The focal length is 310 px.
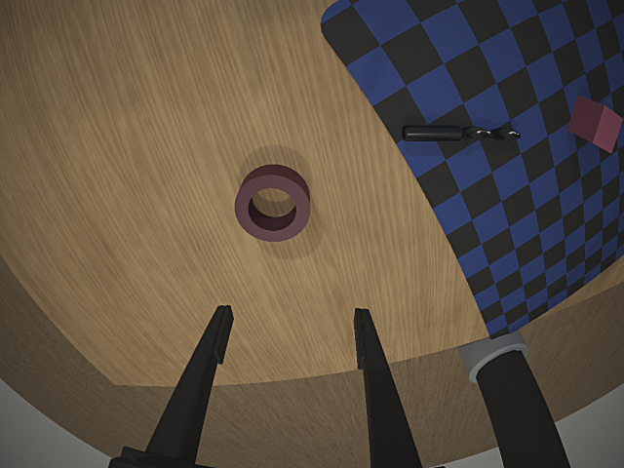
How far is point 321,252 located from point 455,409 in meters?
2.362

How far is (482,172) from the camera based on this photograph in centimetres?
20.4

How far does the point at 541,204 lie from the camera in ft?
0.718

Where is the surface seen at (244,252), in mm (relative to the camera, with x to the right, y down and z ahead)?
(-54, 14, 242)

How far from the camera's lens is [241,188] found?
0.191m

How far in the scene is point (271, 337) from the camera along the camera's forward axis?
0.304m

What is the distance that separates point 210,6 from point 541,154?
0.260m

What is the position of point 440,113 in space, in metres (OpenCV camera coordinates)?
(0.084, -0.079, 0.181)

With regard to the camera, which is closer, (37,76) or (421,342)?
(37,76)

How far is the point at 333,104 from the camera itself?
18.1cm

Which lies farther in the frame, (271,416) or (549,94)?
(271,416)

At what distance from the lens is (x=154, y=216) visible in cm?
22.2

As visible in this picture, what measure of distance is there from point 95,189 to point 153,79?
4.15 inches

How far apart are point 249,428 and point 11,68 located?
239.3 cm

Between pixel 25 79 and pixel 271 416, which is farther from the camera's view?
pixel 271 416

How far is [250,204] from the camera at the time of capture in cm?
20.8

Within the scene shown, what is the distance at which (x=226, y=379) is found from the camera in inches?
13.94

